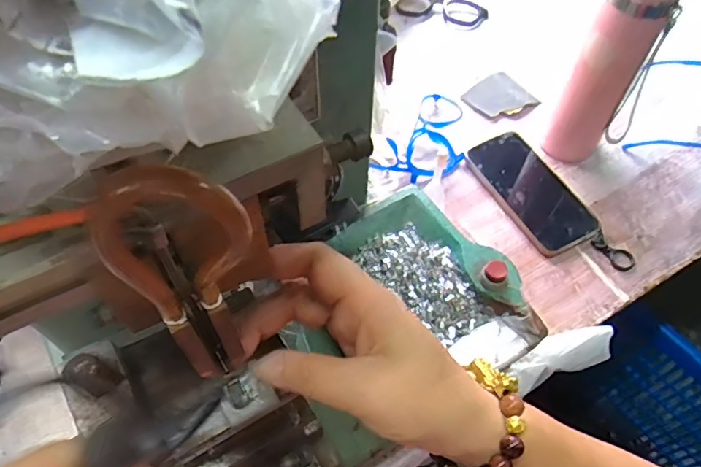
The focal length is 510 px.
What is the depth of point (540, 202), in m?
0.559
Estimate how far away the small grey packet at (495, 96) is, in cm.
64.0
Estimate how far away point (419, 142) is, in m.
0.582
